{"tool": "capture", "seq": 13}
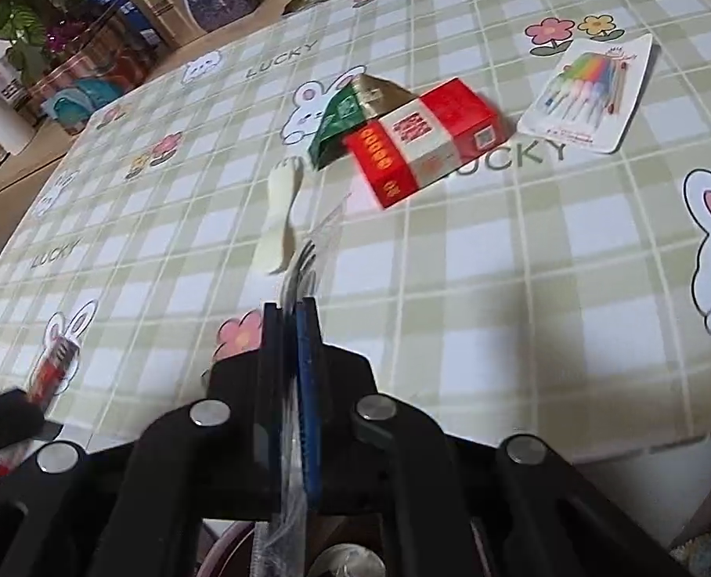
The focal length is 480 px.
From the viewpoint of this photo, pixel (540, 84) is 29.3 cm away.
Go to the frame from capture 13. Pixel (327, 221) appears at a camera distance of 30.8 cm.
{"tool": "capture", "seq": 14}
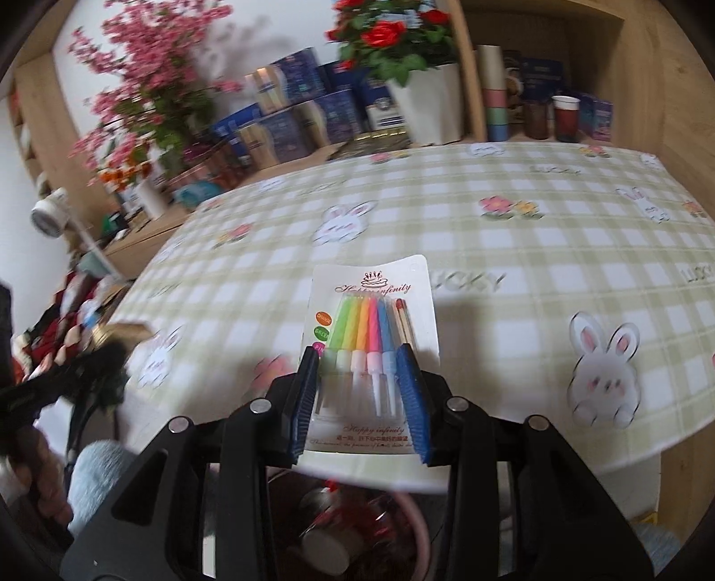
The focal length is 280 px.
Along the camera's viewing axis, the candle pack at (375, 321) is 13.7 cm out.
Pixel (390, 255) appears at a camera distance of 29.4 cm.
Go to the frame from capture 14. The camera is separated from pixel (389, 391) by 11.8 cm.
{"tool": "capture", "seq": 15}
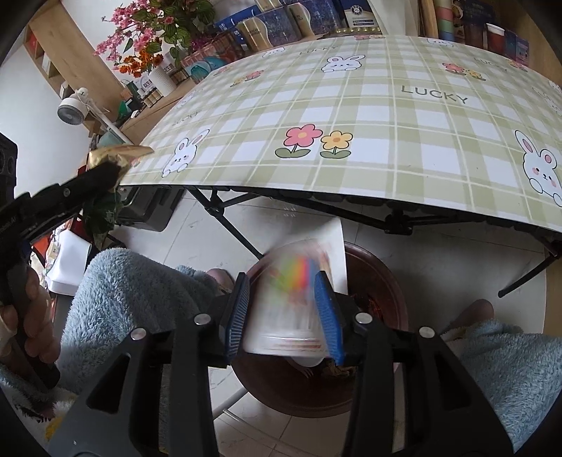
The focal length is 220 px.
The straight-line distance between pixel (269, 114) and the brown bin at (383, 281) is 27.5 cm.
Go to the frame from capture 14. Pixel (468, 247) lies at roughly 26.9 cm from the camera.
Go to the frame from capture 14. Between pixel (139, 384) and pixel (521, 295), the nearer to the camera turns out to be pixel (521, 295).
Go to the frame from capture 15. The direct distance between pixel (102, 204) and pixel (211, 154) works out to 17.2 cm.
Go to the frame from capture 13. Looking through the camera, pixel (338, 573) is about 43.1 cm away.
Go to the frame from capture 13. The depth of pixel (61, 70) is 71.0 cm.
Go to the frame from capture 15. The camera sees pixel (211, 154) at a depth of 26.6 cm.
